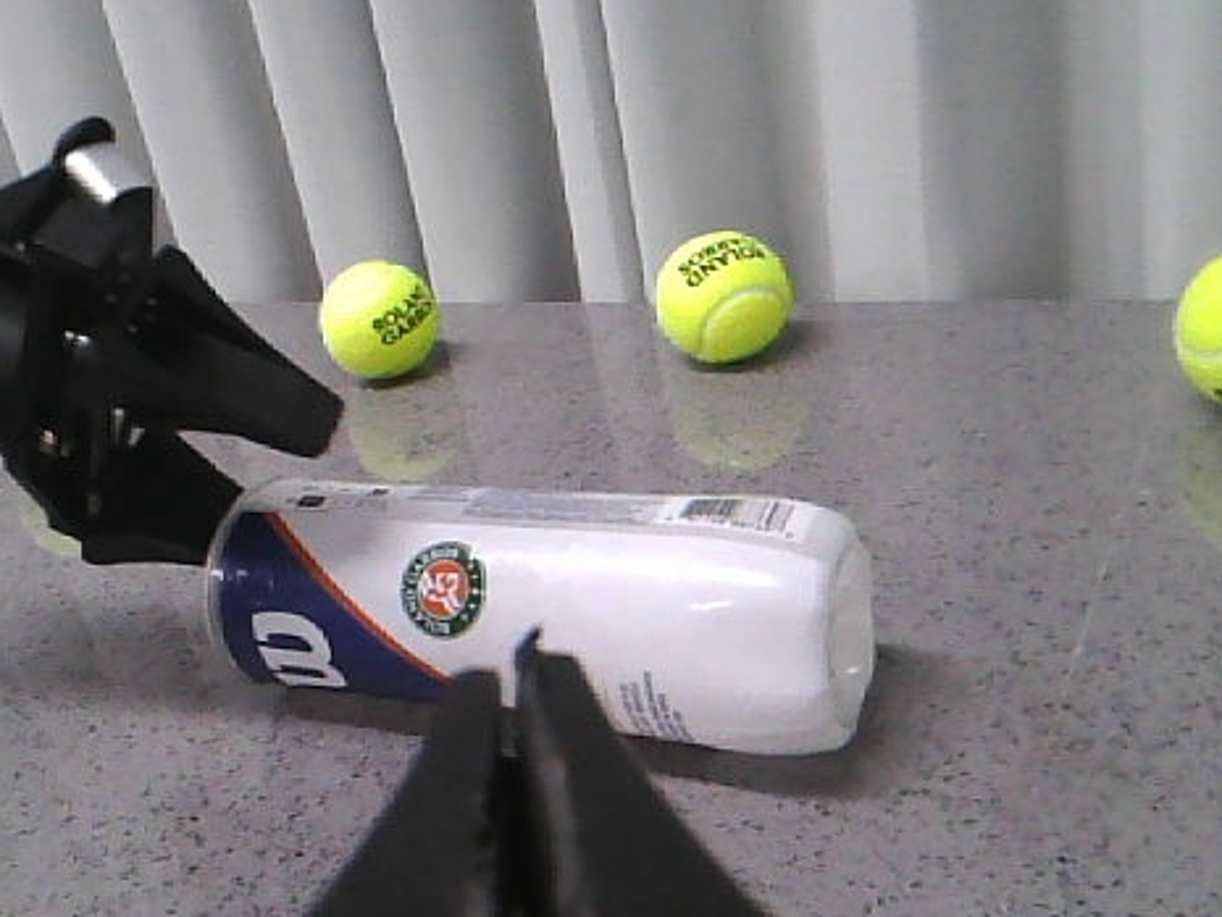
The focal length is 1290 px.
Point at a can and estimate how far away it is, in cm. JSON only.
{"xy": [708, 610], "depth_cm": 35.2}
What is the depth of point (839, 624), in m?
0.353
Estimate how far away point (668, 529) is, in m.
0.370
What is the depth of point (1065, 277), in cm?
68.8
